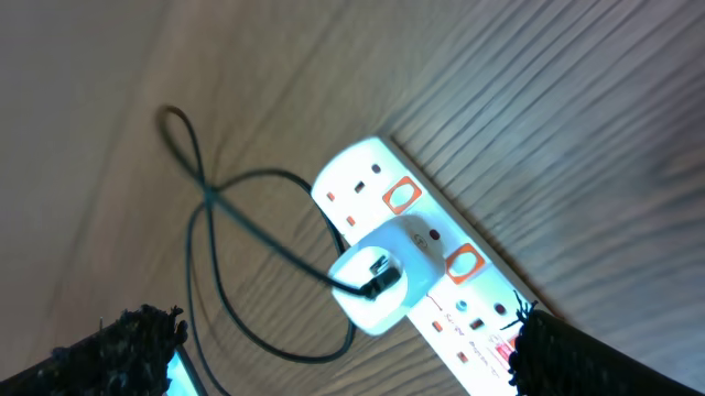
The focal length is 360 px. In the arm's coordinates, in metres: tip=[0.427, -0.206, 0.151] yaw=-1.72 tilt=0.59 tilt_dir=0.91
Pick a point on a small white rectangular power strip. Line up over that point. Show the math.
Small white rectangular power strip: pixel (370, 186)
Where the gripper would land: (469, 224)
Gap right in the image: about -0.060 m
Gap up in the image: about 0.021 m
Image right, in the arm's axes = (cos(yaw), sin(yaw)) = (cos(-1.72), sin(-1.72)) = (-0.149, -0.989)
Image up, in the arm's axes = (-sin(yaw), cos(yaw)) = (0.989, -0.149)
Move = gap right * image right + gap up * image up = -0.060 * (-0.149, -0.989) + 0.021 * (0.989, -0.149) = (0.030, 0.056) m
Goal = tip + move = (0.427, -0.206) + (0.030, 0.056) = (0.457, -0.150) m
Length of the move = sqrt(0.030^2 + 0.056^2) = 0.064 m
Lined up to begin with (within 0.02 m)? 0.064 >= 0.02, so no
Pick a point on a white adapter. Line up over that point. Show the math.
White adapter: pixel (394, 246)
Where the gripper would land: (469, 224)
Gap right in the image: about -0.028 m
Gap up in the image: about -0.006 m
Image right, in the arm's axes = (cos(yaw), sin(yaw)) = (cos(-1.72), sin(-1.72)) = (-0.149, -0.989)
Image up, in the arm's axes = (-sin(yaw), cos(yaw)) = (0.989, -0.149)
Move = gap right * image right + gap up * image up = -0.028 * (-0.149, -0.989) + (-0.006) * (0.989, -0.149) = (-0.002, 0.029) m
Goal = tip + move = (0.427, -0.206) + (-0.002, 0.029) = (0.425, -0.177) m
Length of the move = sqrt((-0.002)^2 + 0.029^2) = 0.029 m
Lined up to begin with (within 0.02 m)? 0.029 >= 0.02, so no
